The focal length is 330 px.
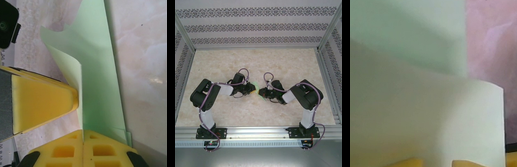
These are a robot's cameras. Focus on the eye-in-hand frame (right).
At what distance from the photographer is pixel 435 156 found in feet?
0.328

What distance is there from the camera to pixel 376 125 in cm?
8.4

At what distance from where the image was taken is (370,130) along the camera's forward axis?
8.3cm

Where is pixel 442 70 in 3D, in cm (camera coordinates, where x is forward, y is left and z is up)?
(10.6, -0.3, 0.4)

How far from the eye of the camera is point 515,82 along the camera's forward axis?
0.162 metres

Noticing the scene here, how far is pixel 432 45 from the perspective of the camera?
0.321 feet

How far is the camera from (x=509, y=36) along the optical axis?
0.141 m

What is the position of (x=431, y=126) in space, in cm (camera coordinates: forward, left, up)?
(9.7, 0.1, -1.2)

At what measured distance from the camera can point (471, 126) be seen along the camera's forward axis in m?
0.109

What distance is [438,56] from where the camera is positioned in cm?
10.2

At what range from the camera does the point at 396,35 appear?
85 millimetres

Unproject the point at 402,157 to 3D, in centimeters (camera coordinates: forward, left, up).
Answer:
(9.2, 0.9, -2.0)
